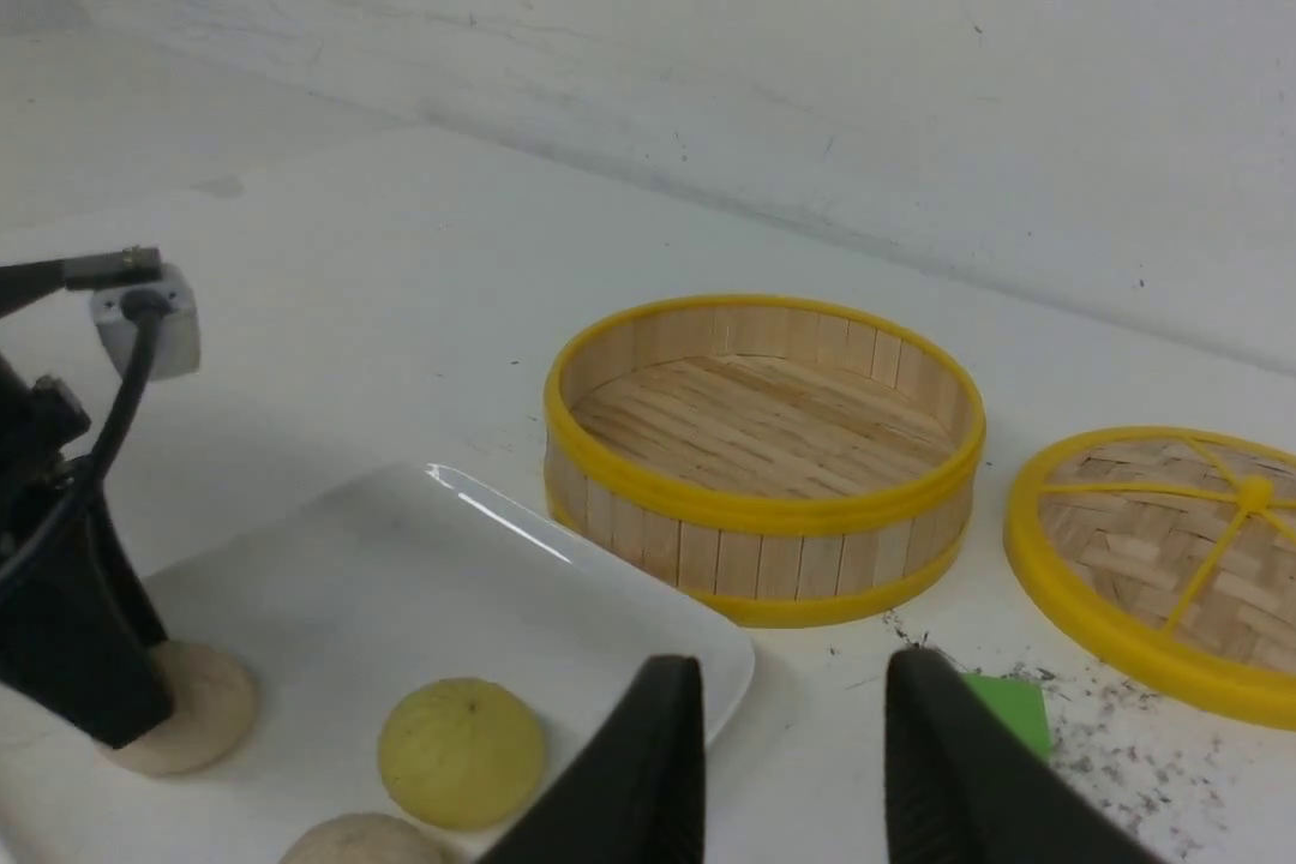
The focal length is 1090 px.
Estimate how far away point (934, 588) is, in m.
0.524
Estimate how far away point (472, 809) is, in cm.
36.3
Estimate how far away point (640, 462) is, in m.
0.543
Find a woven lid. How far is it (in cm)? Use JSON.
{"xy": [1231, 571], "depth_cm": 49.8}
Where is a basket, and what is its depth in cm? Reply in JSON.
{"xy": [767, 421], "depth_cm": 59.1}
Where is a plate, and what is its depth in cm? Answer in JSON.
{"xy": [415, 583], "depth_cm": 49.0}
